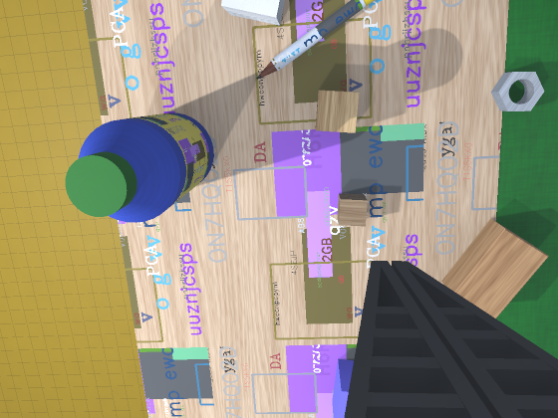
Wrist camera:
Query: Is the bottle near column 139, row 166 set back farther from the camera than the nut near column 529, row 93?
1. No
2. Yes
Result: 1
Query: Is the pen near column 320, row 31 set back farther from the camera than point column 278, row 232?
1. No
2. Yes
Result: 1
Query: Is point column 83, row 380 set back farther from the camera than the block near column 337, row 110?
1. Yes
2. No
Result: 1
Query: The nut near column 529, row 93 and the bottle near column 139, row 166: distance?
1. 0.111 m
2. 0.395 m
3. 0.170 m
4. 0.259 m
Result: 4
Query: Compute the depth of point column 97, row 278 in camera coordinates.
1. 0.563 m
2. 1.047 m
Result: 2
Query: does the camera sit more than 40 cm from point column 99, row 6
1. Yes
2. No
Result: 2
